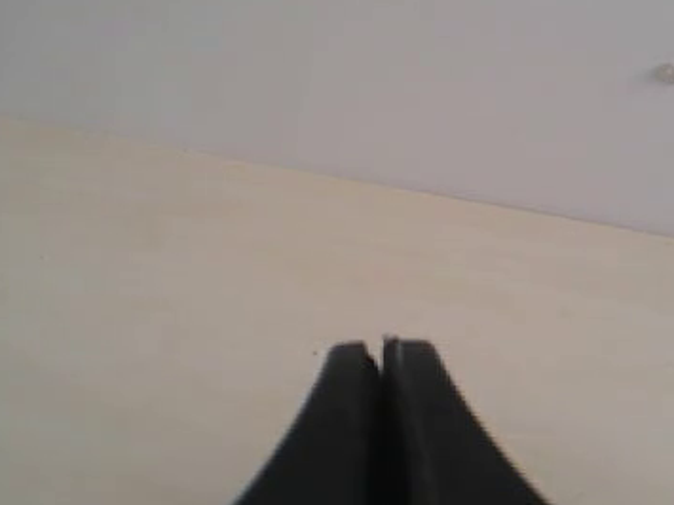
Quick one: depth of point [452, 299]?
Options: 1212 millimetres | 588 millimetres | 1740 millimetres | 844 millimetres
588 millimetres
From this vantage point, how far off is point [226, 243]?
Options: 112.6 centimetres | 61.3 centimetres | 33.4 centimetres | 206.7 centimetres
61.3 centimetres
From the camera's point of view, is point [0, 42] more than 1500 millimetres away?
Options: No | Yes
No
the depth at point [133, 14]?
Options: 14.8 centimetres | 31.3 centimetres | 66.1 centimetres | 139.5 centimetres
66.1 centimetres
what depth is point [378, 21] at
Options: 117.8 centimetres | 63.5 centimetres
63.5 centimetres
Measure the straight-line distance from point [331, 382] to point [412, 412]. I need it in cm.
1.1 centimetres
